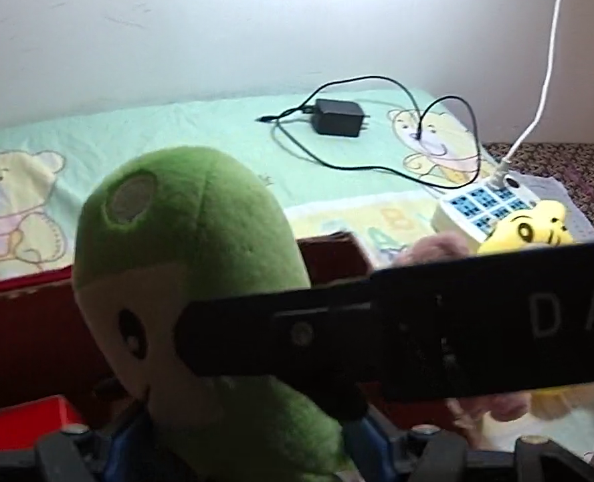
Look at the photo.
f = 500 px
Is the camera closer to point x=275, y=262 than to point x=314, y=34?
Yes
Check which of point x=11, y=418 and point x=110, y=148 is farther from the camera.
Looks like point x=110, y=148.
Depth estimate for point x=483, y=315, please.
Estimated at 6.6 cm.
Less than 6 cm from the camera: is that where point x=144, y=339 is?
No
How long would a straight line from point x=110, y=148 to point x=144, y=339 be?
Around 50.2 cm.
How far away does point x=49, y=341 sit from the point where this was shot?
It's roughly 28.0 cm from the lens.
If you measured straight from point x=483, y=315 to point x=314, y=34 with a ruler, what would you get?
It's about 69.9 cm.
